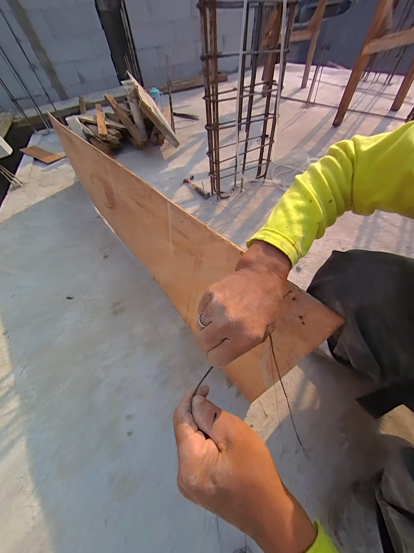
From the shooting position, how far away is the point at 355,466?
413 millimetres

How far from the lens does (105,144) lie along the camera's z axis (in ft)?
5.146

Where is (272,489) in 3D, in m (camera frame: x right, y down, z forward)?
(0.051, 0.168, 0.144)

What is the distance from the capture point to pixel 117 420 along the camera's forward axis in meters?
0.488

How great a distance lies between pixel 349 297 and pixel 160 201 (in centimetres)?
42.4

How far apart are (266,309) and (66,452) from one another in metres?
0.638

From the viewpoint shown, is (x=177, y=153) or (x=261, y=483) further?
(x=177, y=153)

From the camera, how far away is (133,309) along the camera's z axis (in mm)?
680

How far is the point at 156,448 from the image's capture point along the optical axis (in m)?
0.446

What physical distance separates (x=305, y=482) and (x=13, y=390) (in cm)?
82.4

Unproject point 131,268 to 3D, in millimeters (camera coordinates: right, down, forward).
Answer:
(-328, -33, 797)

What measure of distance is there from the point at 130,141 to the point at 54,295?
5.368 ft

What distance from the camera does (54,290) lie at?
77.4 cm

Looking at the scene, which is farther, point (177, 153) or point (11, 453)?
point (177, 153)

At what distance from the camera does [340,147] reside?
23.5 cm

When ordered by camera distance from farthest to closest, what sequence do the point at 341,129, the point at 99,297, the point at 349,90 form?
the point at 341,129 → the point at 349,90 → the point at 99,297

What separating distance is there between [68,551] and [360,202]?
0.800m

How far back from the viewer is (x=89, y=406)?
0.516 metres

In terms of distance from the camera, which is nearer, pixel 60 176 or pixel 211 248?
pixel 211 248

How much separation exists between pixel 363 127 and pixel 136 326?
6.743 feet

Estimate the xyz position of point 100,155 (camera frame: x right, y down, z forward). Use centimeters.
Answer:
(-36.9, -41.9, 63.6)

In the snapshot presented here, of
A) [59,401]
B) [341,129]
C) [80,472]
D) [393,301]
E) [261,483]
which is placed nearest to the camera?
[261,483]

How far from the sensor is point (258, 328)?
167 millimetres
